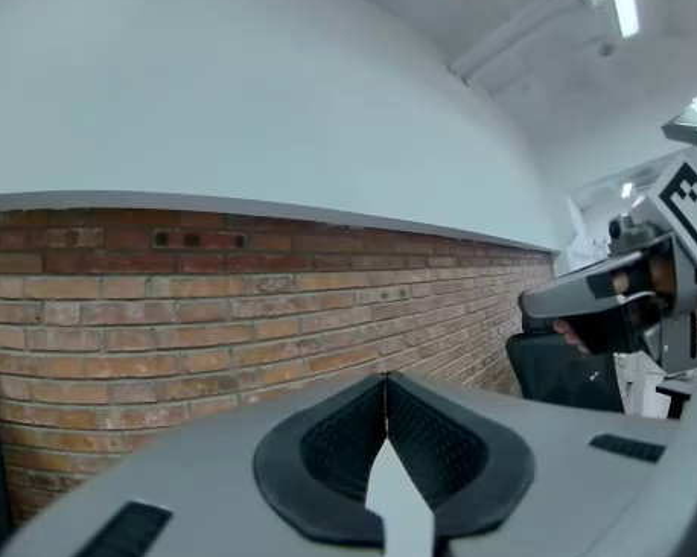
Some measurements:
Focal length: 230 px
larger camera distance the point at <218, 373> or the point at <311, 308> - the point at <311, 308>
distance between the point at <542, 218> and the point at <402, 271> - 187 cm
the point at <402, 271> z-depth - 82 cm
the point at <218, 373> → the point at <448, 279> length - 90 cm
distance to the point at <542, 218> minus distance to the point at <295, 350> - 104 cm
the point at <448, 279> observed depth - 95 cm
the point at <241, 300> depth - 55 cm
